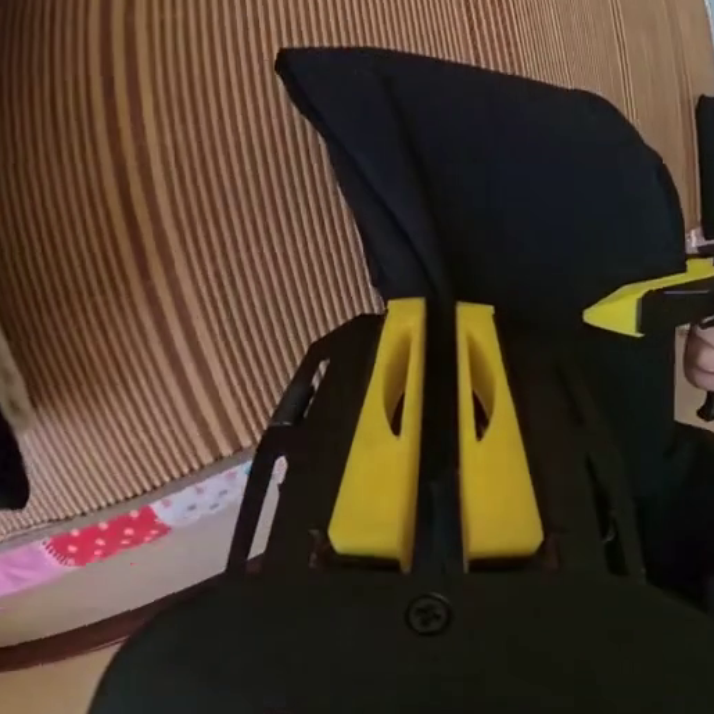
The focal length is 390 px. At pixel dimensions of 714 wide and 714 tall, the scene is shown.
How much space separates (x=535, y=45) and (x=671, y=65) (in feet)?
1.693

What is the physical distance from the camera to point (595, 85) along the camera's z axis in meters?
0.421

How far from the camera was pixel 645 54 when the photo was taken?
0.451 m

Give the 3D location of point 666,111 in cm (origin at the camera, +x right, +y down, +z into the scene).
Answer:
(61.9, -50.5, 52.0)

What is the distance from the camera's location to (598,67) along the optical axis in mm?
414

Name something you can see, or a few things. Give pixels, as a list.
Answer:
- black pants [510,186]

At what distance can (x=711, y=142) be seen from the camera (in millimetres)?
580

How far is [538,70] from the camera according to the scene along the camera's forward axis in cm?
37.6

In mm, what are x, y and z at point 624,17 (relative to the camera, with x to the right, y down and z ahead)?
(449, -611, 405)

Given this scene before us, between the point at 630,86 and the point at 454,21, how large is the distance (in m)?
0.414

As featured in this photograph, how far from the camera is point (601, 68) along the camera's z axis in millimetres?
417

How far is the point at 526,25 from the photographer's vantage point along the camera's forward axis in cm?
34.6

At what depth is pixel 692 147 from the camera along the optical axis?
605 millimetres
